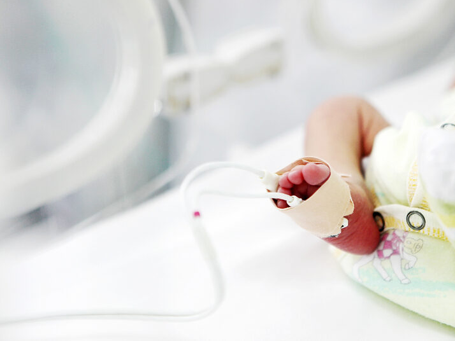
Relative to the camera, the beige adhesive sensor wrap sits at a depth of 35.8 centimetres.
